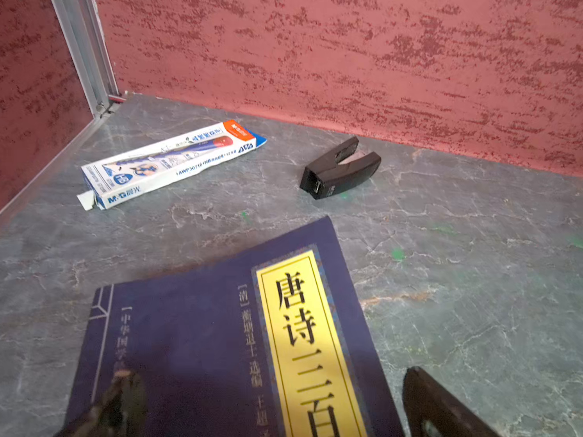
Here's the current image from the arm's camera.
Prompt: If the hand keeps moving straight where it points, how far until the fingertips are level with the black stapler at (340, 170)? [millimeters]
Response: About 226 millimeters, forward only.

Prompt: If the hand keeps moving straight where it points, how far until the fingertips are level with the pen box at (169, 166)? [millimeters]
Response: About 209 millimeters, forward only.

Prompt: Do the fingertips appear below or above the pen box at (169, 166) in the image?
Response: The fingertips appear below the pen box at (169, 166) in the image.

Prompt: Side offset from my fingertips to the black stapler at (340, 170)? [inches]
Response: Something like 2.9 inches to the right.

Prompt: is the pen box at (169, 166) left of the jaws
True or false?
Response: true

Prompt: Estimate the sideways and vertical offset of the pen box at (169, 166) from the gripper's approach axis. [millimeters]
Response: You'd move 107 millimeters to the left and 23 millimeters up.

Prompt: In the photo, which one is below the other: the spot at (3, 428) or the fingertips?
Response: The spot at (3, 428) appears below the fingertips in the photo.

